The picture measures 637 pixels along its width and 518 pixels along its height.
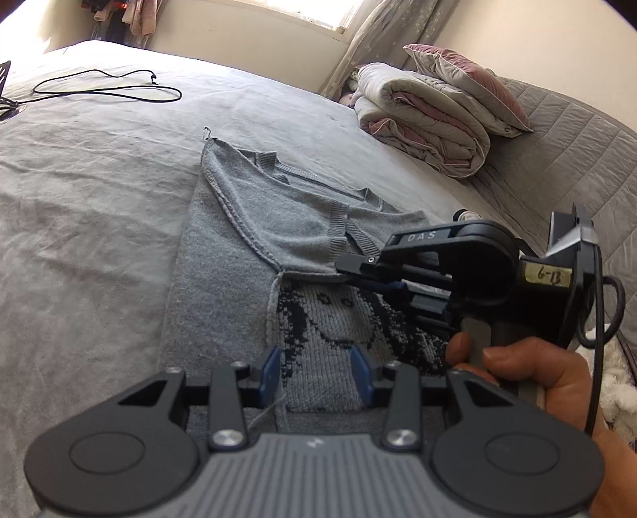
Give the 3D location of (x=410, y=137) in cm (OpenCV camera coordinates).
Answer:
(34.1, -50.4, 92.6)

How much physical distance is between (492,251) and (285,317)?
0.138m

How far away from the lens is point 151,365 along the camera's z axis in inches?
5.57

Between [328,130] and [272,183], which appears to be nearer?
[272,183]

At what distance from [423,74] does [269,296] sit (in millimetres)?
1455

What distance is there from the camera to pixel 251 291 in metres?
0.198

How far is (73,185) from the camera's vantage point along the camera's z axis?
202 mm

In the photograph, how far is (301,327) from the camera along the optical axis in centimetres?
20.3

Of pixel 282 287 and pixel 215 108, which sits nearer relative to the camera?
pixel 282 287

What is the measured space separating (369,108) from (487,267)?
1.028m

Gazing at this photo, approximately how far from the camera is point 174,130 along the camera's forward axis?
366 millimetres

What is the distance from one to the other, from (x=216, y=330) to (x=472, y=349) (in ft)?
0.489

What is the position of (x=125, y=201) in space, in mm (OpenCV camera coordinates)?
(-168, -71, 220)

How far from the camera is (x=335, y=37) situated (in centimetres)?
176.7

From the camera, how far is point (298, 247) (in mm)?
255

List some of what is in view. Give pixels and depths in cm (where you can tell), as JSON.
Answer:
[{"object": "black cable", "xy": [108, 90]}, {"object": "pillow", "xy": [466, 76], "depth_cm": 75.3}, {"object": "grey knit sweater", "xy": [223, 287], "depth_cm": 18.7}, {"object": "folded duvet", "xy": [430, 120], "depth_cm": 88.2}, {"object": "grey bedsheet", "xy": [80, 239], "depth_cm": 17.1}, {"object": "quilted headboard", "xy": [577, 159]}]

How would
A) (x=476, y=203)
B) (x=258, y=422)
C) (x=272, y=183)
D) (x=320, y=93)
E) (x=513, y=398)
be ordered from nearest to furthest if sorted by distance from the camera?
(x=513, y=398) < (x=258, y=422) < (x=272, y=183) < (x=476, y=203) < (x=320, y=93)

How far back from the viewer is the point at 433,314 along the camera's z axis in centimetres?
18.0
